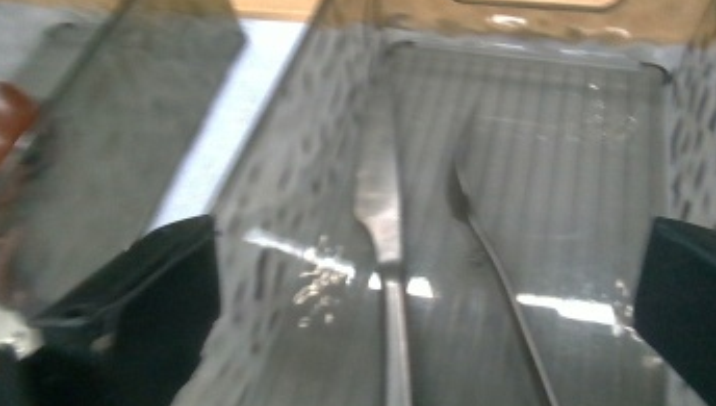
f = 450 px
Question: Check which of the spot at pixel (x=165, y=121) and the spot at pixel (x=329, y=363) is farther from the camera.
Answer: My answer is the spot at pixel (x=165, y=121).

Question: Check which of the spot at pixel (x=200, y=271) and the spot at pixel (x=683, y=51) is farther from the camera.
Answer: My answer is the spot at pixel (x=683, y=51).

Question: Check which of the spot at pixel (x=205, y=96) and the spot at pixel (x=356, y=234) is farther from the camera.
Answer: My answer is the spot at pixel (x=205, y=96).

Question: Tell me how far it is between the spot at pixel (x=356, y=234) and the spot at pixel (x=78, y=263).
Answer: Around 0.113 meters.

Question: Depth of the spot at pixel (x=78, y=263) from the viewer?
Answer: Maybe 0.184 meters.

